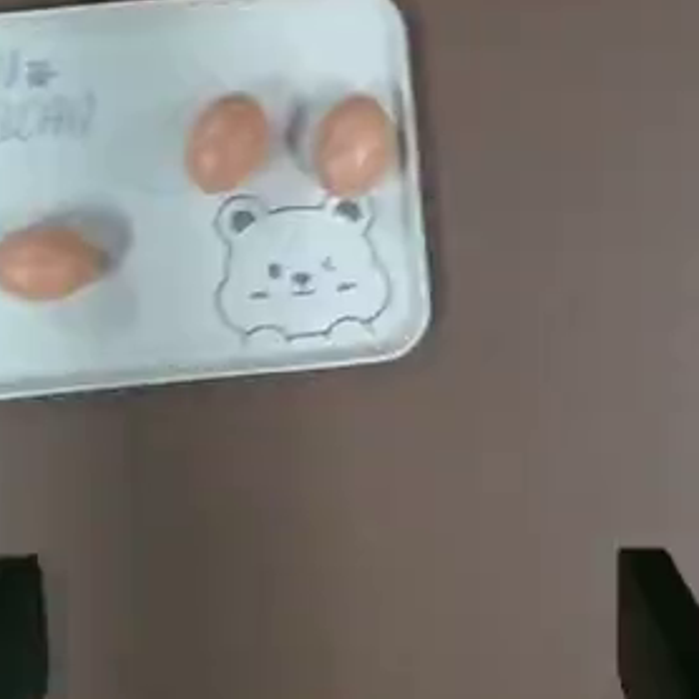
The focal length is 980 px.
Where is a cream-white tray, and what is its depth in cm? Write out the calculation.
Position in the image: (126, 338)
Edges: (131, 1), (169, 382)
Size in the image = sqrt((169 - 131)^2 + (382 - 1)^2) = 383 px
True size: about 22.3 cm
Distance = focal length * true size / size in the image = 980 * 22.3 / 383 = 57.1 cm
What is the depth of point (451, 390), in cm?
58.4
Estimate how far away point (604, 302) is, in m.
0.582
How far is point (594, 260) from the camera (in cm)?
57.9
